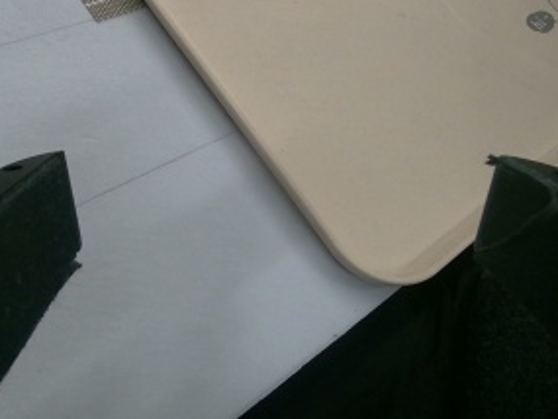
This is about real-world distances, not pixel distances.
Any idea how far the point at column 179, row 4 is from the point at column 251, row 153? 99 mm
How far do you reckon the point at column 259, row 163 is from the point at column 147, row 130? 56 mm
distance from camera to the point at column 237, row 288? 180 mm
